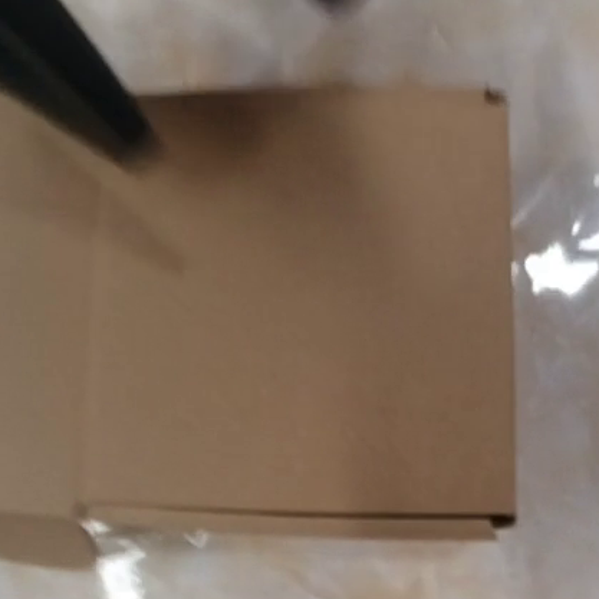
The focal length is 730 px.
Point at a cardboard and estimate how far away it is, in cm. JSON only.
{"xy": [250, 333], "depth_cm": 16.7}
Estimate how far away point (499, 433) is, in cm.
16.3
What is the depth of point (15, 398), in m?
0.161
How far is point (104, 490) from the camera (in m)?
0.158
